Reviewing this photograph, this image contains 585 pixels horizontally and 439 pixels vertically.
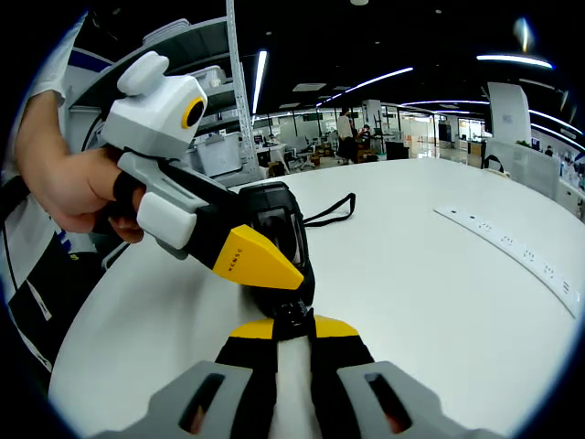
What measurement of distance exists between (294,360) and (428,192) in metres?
0.368

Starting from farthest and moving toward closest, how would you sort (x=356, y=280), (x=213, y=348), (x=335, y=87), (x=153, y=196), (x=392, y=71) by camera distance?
(x=335, y=87)
(x=392, y=71)
(x=356, y=280)
(x=213, y=348)
(x=153, y=196)

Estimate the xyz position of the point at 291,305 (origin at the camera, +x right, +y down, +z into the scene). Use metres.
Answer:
(-0.004, 0.053, 0.121)

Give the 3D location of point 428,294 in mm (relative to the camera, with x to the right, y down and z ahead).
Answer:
(103, 54, 119)

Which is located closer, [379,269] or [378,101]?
[379,269]

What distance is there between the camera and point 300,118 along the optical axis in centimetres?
527.5

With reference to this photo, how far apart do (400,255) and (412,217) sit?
9.7cm

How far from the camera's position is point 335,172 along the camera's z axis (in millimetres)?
559

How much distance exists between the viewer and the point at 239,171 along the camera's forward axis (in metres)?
1.181

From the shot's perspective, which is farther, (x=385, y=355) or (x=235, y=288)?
(x=235, y=288)

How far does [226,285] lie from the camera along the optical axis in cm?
17.0

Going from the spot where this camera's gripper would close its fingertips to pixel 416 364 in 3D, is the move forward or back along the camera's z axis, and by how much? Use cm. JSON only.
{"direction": "back", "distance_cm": 5.1}

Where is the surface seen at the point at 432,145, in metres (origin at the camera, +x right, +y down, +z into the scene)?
(4.169, -2.442, 4.474)

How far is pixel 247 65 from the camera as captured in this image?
275.8cm

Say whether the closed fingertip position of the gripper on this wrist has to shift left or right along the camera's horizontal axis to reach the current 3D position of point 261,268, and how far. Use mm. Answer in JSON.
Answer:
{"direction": "left", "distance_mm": 23}

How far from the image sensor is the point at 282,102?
5070mm

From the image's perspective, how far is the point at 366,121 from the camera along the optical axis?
4.988m

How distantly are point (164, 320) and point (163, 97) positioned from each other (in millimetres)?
177

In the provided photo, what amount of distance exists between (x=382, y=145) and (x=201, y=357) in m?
4.817

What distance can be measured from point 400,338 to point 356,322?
0.034m

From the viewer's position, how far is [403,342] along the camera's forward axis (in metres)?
0.092

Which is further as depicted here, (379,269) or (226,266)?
(379,269)

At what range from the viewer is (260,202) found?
0.410 feet

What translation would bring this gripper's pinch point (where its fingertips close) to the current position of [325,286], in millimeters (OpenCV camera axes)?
(20, -11, 28)

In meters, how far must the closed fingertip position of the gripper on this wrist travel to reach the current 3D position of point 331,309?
0.022

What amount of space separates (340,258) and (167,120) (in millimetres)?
186

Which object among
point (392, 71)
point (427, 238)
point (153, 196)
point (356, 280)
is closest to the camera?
point (153, 196)
